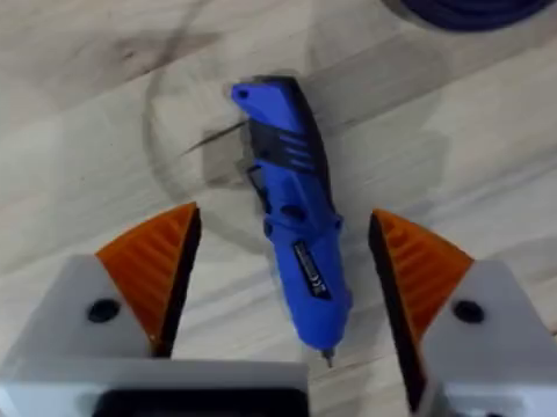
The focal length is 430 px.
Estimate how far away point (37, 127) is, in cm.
29.8
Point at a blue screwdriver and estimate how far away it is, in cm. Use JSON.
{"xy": [289, 173], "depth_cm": 27.6}
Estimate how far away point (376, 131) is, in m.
0.308
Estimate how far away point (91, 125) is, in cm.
29.9
